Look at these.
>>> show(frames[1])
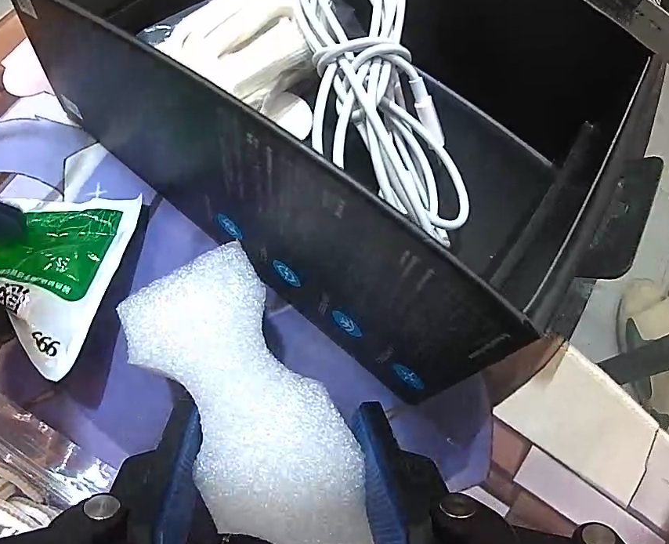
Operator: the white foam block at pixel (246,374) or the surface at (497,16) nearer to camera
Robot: white foam block at pixel (246,374)
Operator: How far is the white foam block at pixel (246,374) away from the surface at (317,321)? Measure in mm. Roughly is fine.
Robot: 39
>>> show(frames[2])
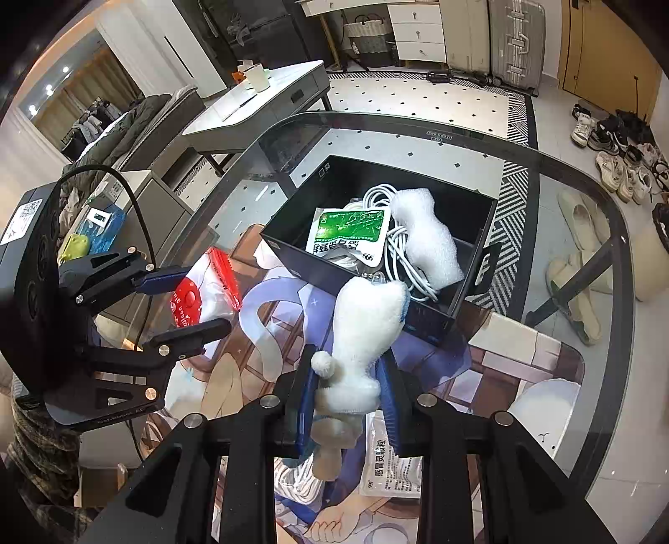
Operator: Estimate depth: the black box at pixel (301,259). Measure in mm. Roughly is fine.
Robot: 213
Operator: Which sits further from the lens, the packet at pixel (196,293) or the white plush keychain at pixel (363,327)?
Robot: packet
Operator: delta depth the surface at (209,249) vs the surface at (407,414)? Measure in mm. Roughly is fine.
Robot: 86
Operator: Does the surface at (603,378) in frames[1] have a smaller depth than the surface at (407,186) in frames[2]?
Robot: Yes.
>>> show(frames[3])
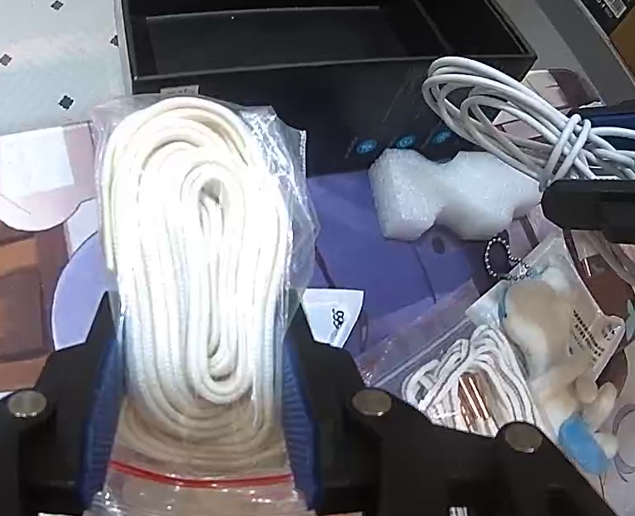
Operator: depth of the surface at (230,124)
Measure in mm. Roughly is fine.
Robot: 122
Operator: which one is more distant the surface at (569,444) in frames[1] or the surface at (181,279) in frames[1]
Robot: surface at (569,444) in frames[1]
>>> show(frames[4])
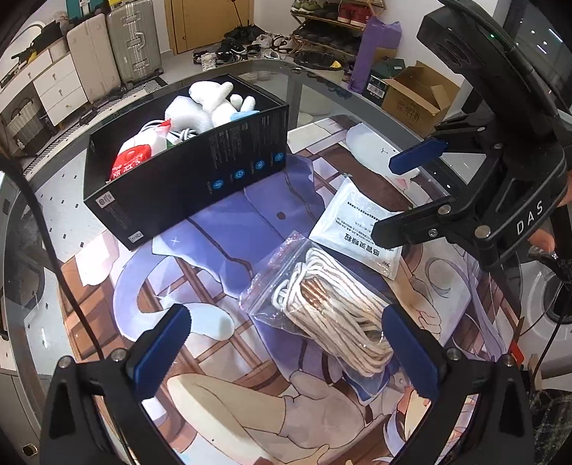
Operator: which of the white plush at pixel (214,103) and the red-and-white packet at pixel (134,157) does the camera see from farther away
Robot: white plush
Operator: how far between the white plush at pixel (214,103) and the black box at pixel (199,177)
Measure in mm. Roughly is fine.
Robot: 71
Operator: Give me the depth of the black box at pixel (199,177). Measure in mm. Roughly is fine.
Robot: 172
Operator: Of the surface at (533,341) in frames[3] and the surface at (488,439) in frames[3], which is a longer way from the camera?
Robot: surface at (533,341) in frames[3]
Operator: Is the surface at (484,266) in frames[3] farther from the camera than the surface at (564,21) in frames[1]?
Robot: Yes.
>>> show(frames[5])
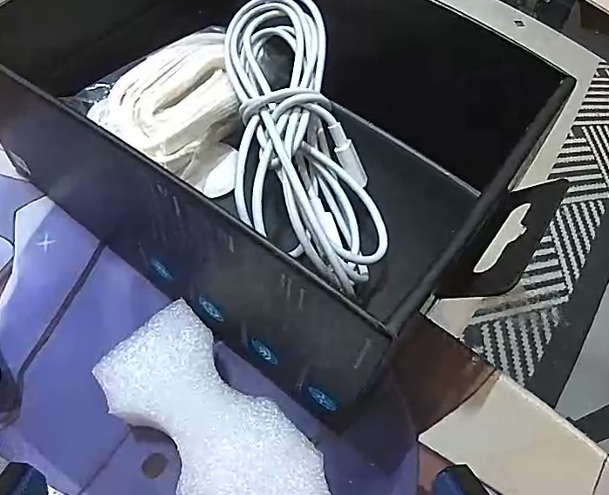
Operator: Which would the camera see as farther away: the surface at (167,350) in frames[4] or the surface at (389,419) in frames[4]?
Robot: surface at (389,419) in frames[4]
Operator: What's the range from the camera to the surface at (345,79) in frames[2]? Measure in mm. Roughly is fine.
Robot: 1413
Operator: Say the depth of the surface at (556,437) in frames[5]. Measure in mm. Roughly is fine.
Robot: 165
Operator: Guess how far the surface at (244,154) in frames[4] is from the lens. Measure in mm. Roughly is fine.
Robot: 185
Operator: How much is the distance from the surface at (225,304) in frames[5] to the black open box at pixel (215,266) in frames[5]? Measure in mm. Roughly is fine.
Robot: 19
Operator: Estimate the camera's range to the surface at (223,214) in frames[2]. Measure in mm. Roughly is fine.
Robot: 426
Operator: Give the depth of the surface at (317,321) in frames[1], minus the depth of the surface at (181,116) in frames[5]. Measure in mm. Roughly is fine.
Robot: -54
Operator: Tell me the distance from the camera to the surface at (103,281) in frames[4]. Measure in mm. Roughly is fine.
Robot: 157
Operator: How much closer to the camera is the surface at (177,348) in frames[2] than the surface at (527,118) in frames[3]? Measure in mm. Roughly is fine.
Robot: 31
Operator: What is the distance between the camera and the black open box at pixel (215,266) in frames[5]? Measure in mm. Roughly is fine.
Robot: 132
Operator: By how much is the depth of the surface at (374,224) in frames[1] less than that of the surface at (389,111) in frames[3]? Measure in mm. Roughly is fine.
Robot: 125
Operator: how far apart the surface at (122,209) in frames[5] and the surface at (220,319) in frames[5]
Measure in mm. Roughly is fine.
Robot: 45
